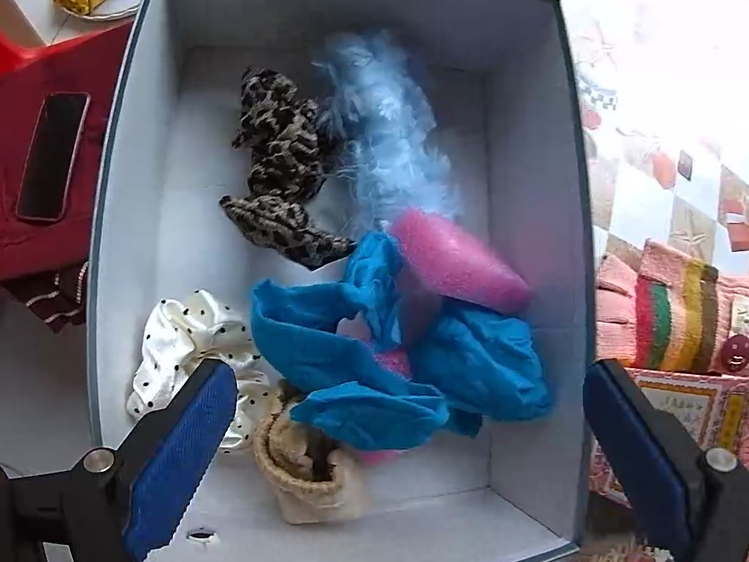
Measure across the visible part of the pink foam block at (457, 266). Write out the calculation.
Physical span ≈ 8.0 cm
Opposite edges: (394, 223), (521, 310)
Span in pixels = √((521 − 394)² + (310 − 223)²) = 154 px
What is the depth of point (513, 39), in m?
0.253
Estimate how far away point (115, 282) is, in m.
0.156
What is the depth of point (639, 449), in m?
0.078
